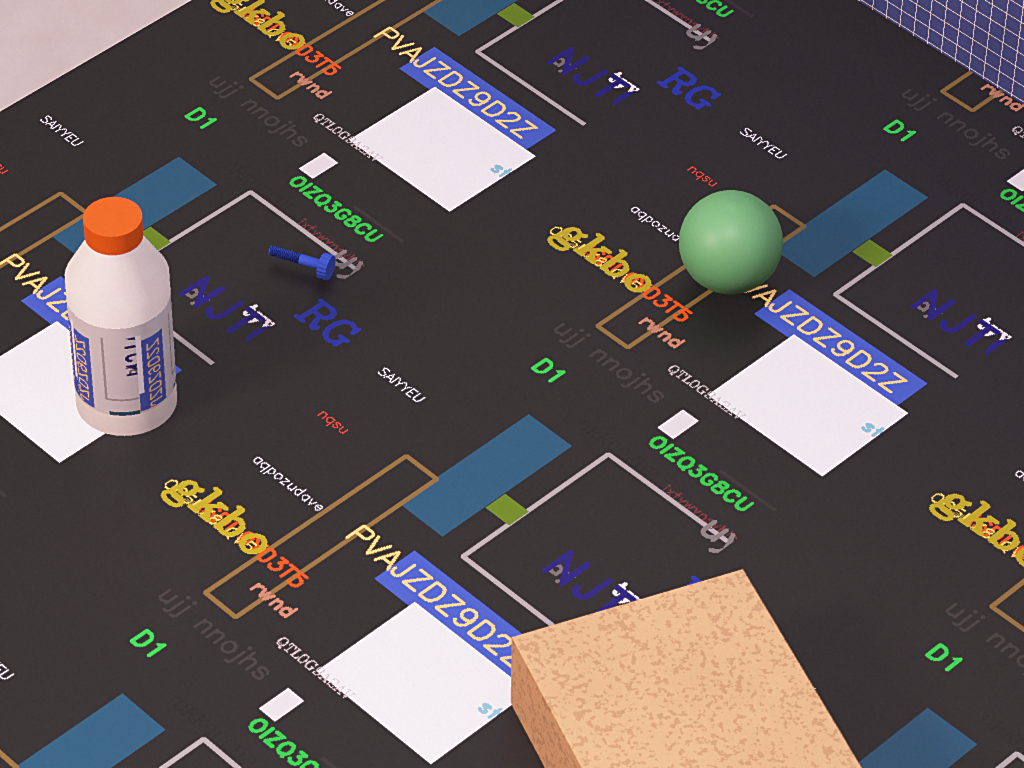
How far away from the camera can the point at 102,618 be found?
205.5cm

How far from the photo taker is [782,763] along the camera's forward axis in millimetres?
1929

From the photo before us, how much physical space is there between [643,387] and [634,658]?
0.795ft

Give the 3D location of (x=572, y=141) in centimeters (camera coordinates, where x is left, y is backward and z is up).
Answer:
(-3.4, -231.7, 13.8)

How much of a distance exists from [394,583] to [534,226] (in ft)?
0.916

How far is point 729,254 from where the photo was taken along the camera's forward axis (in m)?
2.190

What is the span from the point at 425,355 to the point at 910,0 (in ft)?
1.289

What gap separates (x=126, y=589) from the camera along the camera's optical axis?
2.070m

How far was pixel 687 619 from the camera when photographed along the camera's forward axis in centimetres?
199.3

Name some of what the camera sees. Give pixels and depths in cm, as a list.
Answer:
- bottle [120,323]: 208.9 cm
- bolt [319,264]: 222.5 cm

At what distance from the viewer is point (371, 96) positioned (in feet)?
7.686

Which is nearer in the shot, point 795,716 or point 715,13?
point 795,716

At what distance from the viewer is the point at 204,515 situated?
6.912 feet

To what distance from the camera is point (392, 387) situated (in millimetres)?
2175

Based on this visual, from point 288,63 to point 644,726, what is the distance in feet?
1.899

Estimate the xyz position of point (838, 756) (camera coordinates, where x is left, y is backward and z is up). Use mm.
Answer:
(-155, -1932, -177)

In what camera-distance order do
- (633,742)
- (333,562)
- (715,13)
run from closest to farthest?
(633,742) < (333,562) < (715,13)
